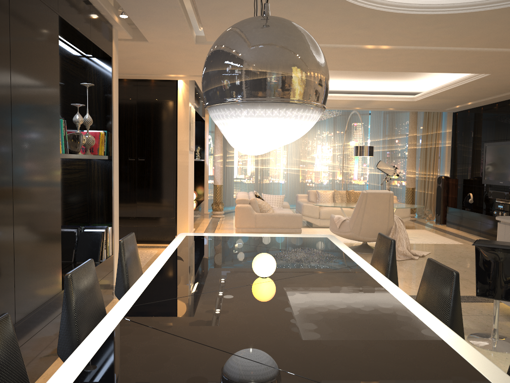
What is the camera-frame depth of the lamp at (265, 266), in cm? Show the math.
Edges: (264, 252), (264, 277)
True size across the line of sight ≈ 13.0 cm
Apparent size = 277 - 252 = 25 px
Focal length ≈ 440 px
Depth = focal length · true size / apparent size = 440 · 13.0 / 25 = 228.8 cm
